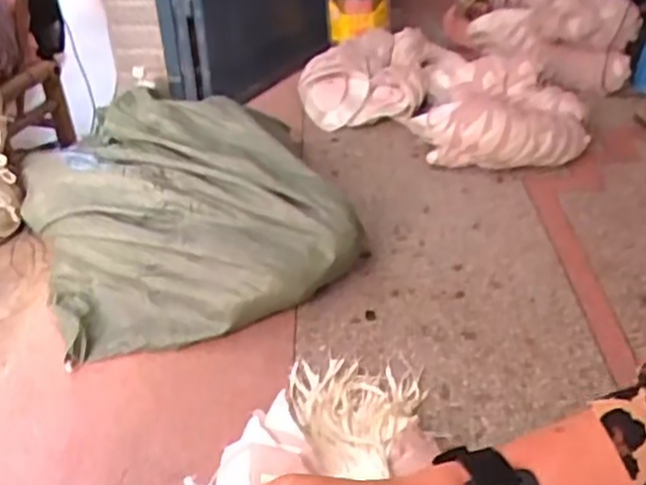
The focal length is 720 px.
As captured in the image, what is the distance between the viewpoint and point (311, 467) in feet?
2.84

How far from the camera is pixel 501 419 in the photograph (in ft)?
3.85

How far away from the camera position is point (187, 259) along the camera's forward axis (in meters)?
1.30

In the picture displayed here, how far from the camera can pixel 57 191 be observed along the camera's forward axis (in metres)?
1.45

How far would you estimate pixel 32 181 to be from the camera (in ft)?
4.93

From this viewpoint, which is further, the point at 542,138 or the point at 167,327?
the point at 542,138

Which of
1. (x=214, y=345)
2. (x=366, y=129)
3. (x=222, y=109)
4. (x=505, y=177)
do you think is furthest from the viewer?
(x=366, y=129)

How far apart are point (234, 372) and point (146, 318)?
198 mm

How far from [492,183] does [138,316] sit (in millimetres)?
897

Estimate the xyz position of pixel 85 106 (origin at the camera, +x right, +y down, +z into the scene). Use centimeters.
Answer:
(-65.2, -37.5, 198.8)

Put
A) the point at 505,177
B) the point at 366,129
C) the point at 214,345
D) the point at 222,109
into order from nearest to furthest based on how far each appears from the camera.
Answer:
the point at 214,345 < the point at 222,109 < the point at 505,177 < the point at 366,129

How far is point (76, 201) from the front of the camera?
1409 millimetres

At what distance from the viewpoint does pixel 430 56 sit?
234.5cm

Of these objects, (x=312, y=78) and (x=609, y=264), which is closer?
(x=609, y=264)

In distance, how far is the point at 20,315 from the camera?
1393 millimetres

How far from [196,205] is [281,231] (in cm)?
17.5

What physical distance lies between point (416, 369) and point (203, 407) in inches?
14.24

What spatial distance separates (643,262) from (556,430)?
1275mm

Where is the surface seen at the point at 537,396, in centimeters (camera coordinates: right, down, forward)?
(35.4, 25.5, 118.9)

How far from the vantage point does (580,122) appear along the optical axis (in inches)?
75.99

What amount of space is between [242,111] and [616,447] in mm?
1294

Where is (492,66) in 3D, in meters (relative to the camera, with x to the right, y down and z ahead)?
(0.477, -0.496, 2.028)

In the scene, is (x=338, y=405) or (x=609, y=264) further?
(x=609, y=264)
